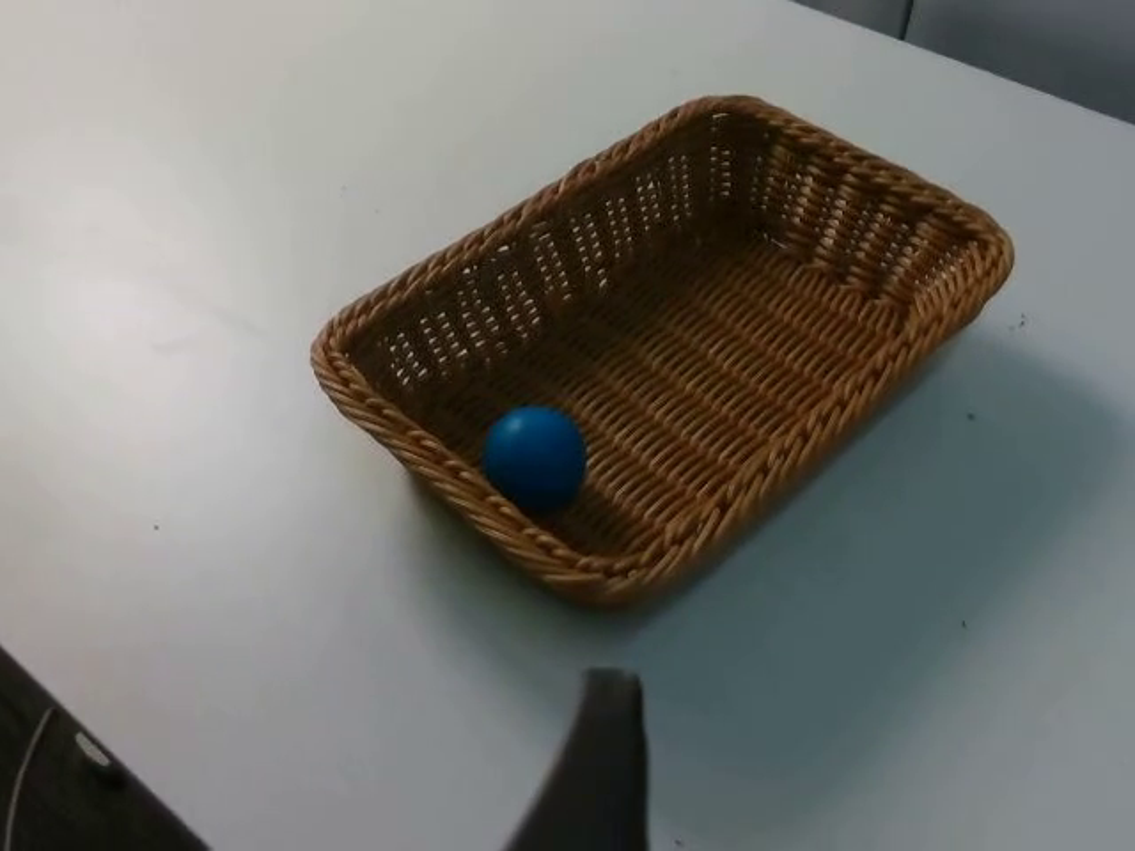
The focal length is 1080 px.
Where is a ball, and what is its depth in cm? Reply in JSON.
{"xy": [534, 454], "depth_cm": 44.9}
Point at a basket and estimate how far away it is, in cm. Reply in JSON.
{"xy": [446, 266], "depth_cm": 50.1}
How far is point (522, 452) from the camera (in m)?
0.449
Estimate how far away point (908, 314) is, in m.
0.555
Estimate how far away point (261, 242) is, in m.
0.615
